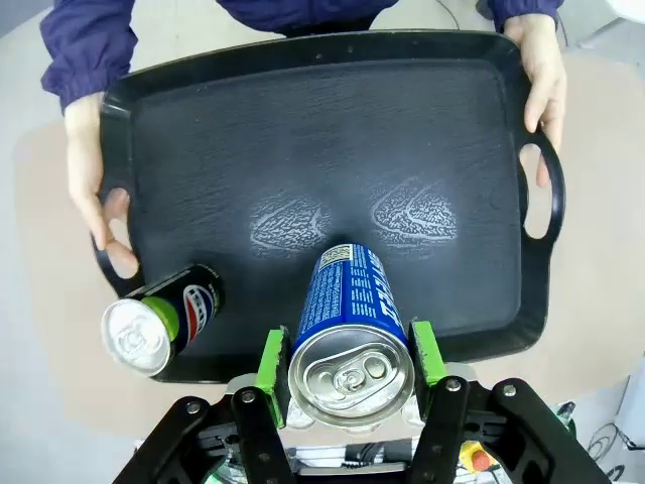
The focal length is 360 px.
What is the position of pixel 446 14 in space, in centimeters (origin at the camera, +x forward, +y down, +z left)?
(112.6, -93.9, -45.2)

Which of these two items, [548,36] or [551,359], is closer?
[548,36]

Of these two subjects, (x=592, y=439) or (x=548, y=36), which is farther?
(x=592, y=439)

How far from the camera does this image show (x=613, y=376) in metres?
0.525

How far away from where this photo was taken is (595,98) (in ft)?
1.436

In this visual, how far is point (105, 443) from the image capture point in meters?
1.283

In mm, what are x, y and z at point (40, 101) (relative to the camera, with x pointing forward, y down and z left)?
(1126, -694, 1264)

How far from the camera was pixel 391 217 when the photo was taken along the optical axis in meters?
0.321

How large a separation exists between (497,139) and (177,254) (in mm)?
323

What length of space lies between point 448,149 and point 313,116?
0.414 ft

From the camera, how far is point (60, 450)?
1.317m

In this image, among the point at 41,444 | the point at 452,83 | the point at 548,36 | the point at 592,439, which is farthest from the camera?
the point at 592,439

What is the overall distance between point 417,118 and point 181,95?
0.221 meters

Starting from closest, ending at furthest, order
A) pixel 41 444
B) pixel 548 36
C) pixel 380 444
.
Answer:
pixel 548 36, pixel 380 444, pixel 41 444

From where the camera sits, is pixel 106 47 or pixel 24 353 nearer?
pixel 106 47

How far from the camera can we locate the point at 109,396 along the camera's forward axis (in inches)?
21.86

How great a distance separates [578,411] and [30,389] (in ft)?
9.037

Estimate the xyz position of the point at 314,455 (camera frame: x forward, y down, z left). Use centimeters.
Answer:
(73.0, 43.5, 3.1)

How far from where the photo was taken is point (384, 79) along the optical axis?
0.984 ft

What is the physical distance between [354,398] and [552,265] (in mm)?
489

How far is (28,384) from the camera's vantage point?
1241 mm

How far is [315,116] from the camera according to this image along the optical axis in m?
0.307

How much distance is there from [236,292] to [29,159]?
1.696 feet
